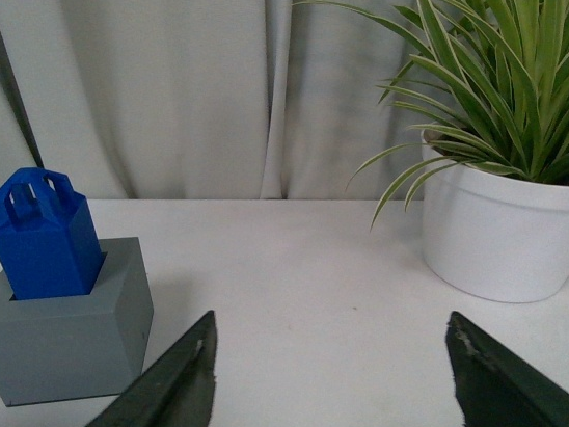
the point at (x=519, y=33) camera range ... 12.1 in
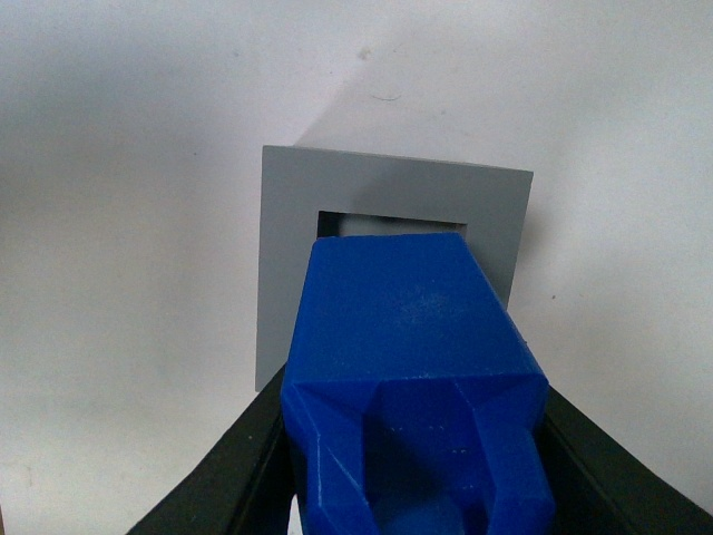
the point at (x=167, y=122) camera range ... 8.4 in
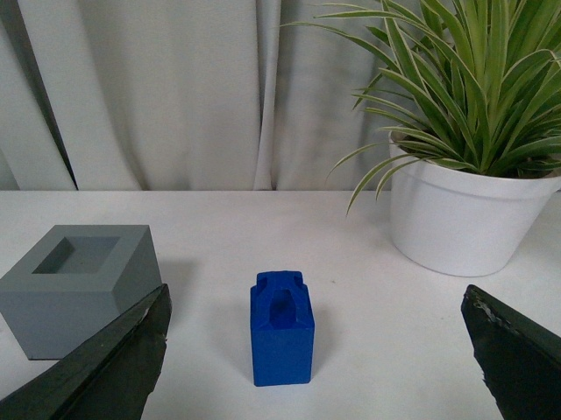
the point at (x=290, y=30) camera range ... 17.8 in
